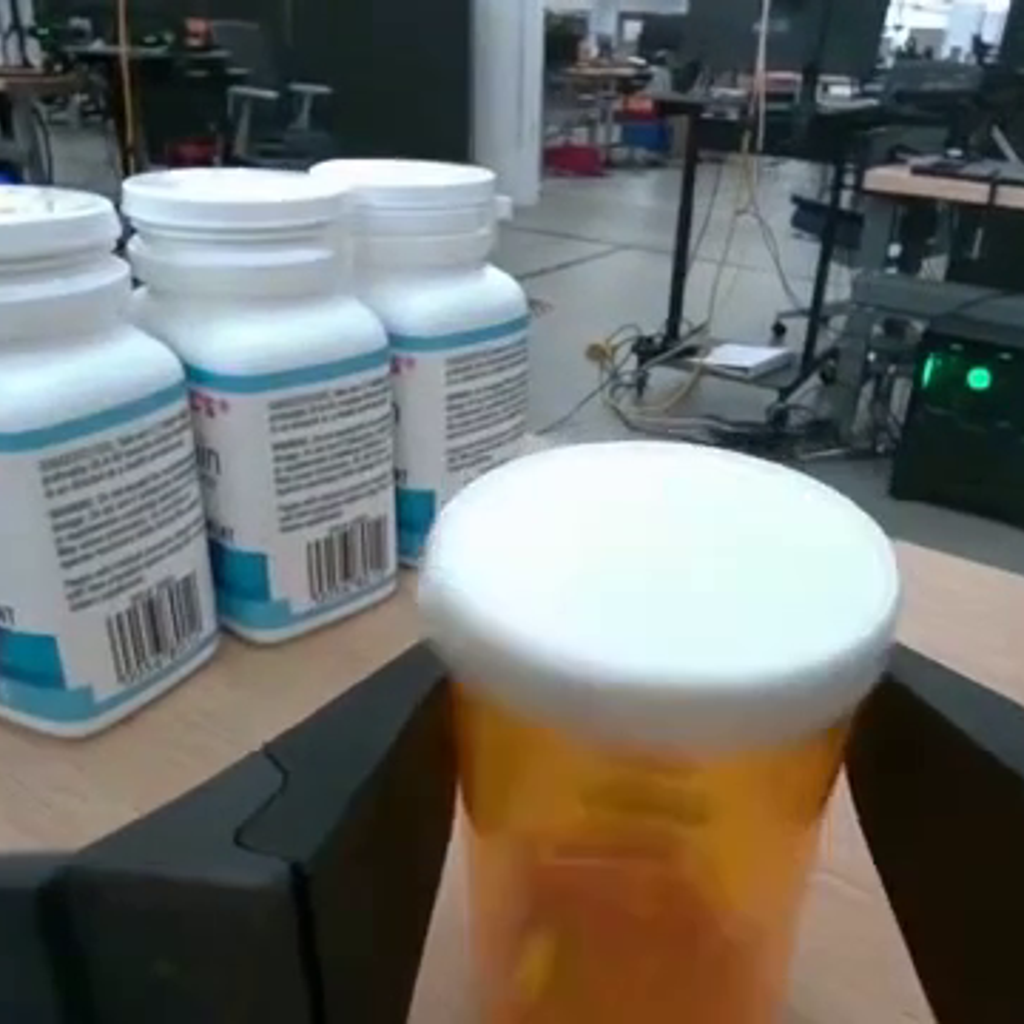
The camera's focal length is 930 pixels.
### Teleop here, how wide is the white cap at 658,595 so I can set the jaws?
0.046 metres

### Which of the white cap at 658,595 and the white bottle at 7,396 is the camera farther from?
the white bottle

